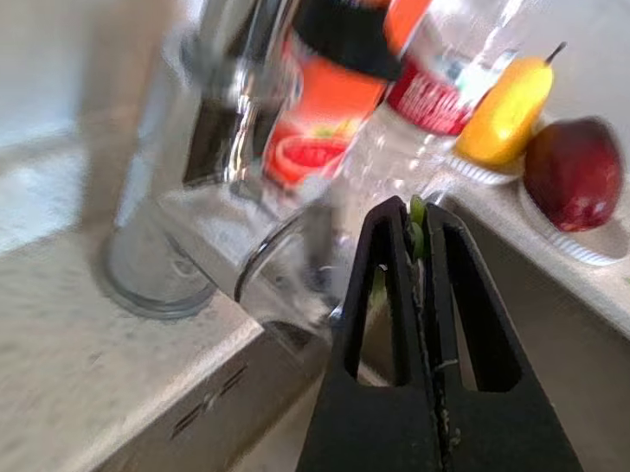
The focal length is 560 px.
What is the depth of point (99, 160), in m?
0.25
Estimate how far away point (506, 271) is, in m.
0.48
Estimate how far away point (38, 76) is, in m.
0.21
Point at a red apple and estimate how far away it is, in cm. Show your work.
Pixel: (572, 156)
Edge pixels: (565, 121), (583, 230)
Span in the image = √((583 - 565)² + (230 - 121)²) = 110 px
Actual span ≈ 9.1 cm
Distance = focal length · actual span / span in the image = 560 · 9.1 / 110 = 46.3 cm
